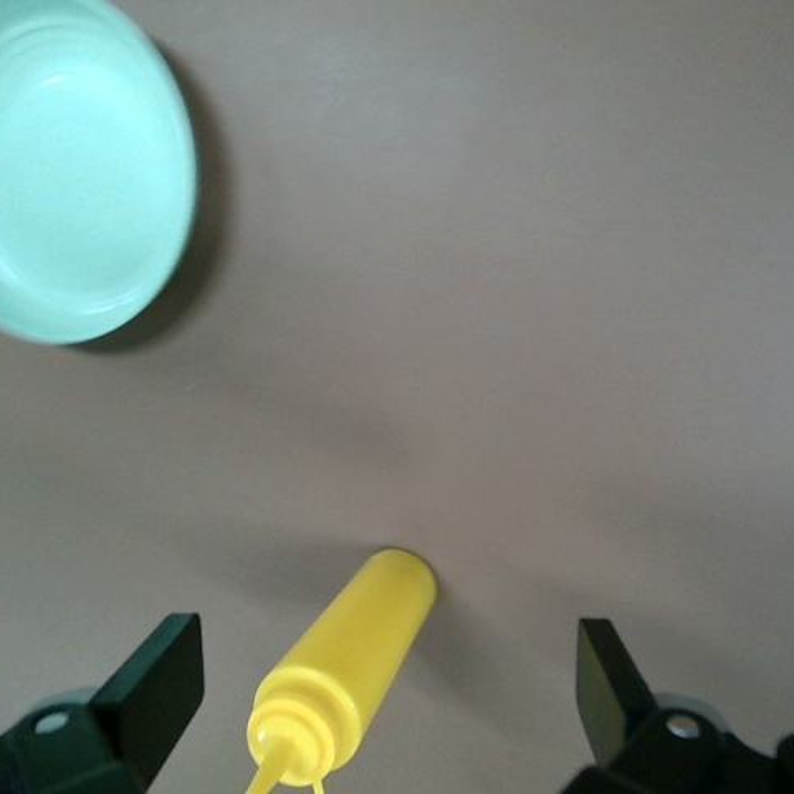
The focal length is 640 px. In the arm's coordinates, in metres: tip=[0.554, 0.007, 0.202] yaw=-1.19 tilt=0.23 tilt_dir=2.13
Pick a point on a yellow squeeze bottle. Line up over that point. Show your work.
Yellow squeeze bottle: pixel (318, 702)
Spot straight below the gripper: (496, 449)
Offset right in the image: about -0.051 m
Offset up in the image: about -0.070 m
Image right, in the arm's axes = (cos(yaw), sin(yaw)) = (cos(-1.19), sin(-1.19)) = (0.372, -0.928)
Image up, in the arm's axes = (-sin(yaw), cos(yaw)) = (0.928, 0.372)
Move = offset right * image right + offset up * image up = -0.051 * (0.372, -0.928) + (-0.070) * (0.928, 0.372) = (-0.084, 0.021) m
Goal = tip + move = (0.554, 0.007) + (-0.084, 0.021) = (0.470, 0.028) m
Distance to move = sqrt((-0.084)^2 + 0.021^2) = 0.087 m
Lined up to begin with (within 0.02 m)? 0.087 >= 0.02, so no
